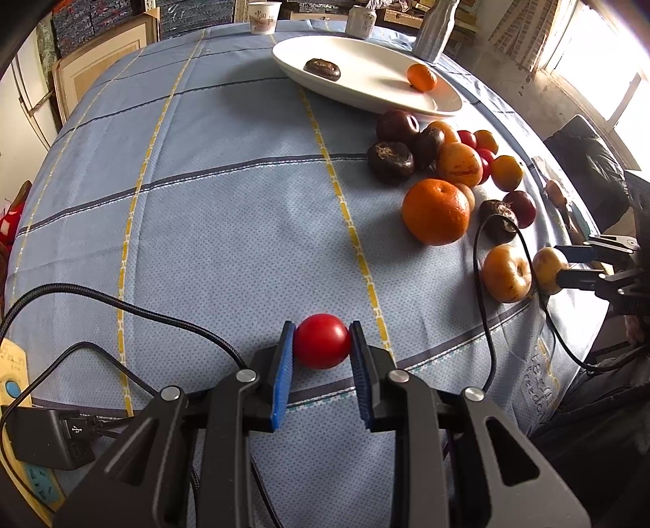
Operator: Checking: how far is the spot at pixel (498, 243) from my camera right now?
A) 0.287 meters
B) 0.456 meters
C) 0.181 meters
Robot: C
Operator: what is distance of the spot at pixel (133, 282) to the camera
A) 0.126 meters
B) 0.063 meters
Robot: A
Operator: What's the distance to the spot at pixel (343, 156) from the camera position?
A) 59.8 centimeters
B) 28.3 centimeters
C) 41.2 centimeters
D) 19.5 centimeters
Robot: D
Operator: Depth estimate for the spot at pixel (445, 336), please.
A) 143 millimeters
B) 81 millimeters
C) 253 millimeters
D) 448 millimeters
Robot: A
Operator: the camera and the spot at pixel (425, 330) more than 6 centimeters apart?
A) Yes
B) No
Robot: A
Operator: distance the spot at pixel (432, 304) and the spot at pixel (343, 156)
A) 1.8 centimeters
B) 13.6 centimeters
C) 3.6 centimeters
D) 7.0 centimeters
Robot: B
